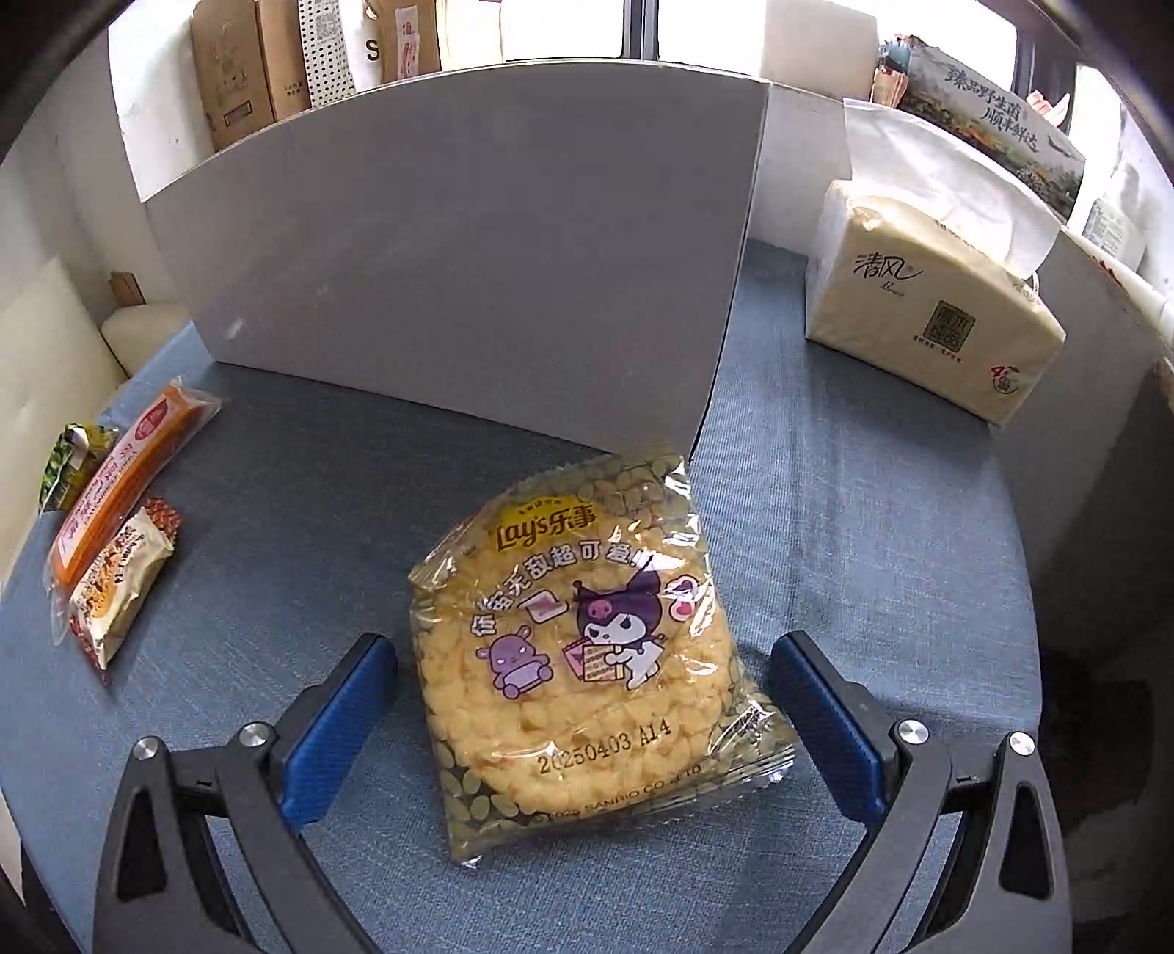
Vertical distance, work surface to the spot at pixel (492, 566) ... 2.1 cm.
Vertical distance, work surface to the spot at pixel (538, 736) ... 1.9 cm.
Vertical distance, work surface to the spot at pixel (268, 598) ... 0.0 cm.
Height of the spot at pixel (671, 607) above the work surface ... 1.9 cm.
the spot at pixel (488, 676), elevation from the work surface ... 2.1 cm.
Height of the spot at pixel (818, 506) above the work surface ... 0.0 cm.
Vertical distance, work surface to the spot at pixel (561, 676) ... 1.9 cm.
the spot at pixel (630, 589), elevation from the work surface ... 2.0 cm.
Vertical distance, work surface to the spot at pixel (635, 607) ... 2.0 cm.
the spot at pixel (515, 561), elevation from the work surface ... 2.1 cm.
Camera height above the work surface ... 11.8 cm.
